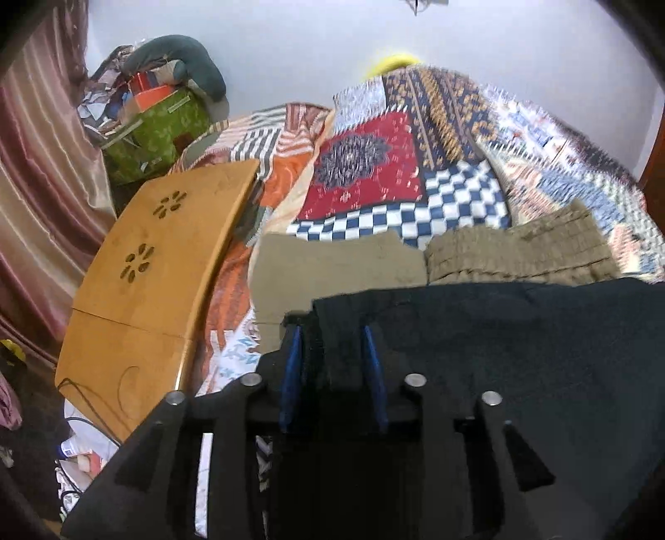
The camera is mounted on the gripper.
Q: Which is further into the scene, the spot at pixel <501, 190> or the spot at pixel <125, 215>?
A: The spot at pixel <125, 215>
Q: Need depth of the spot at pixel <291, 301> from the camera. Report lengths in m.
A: 0.153 metres
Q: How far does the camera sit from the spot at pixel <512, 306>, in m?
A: 0.115 metres
